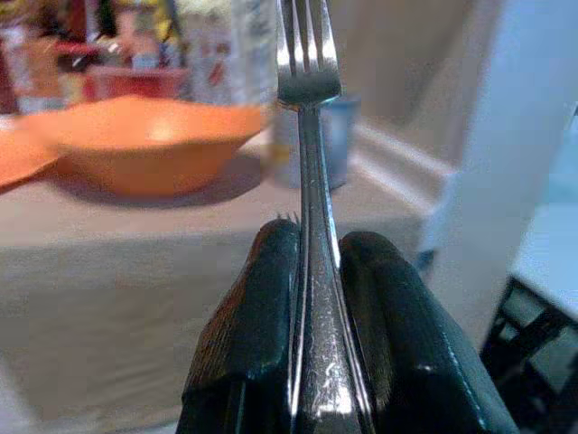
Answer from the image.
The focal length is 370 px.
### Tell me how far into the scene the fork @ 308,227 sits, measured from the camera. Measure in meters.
Looks like 0.093 meters.

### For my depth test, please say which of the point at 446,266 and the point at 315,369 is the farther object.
I think the point at 446,266.

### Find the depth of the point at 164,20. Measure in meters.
0.511 meters.

